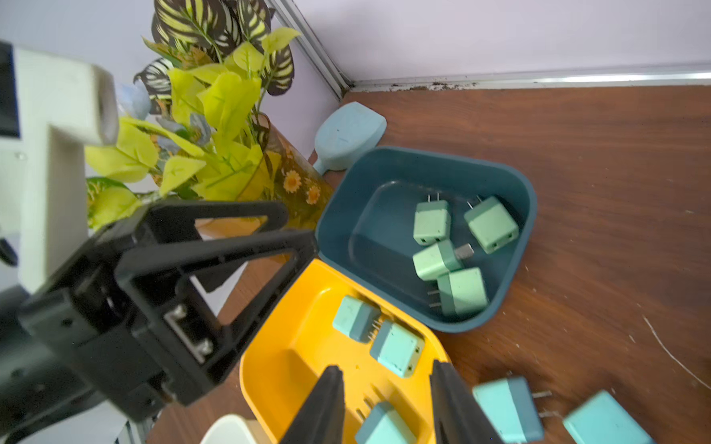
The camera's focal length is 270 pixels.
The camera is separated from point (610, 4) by 0.26 m.
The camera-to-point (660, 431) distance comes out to 0.17 m.
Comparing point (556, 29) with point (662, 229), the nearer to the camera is point (662, 229).
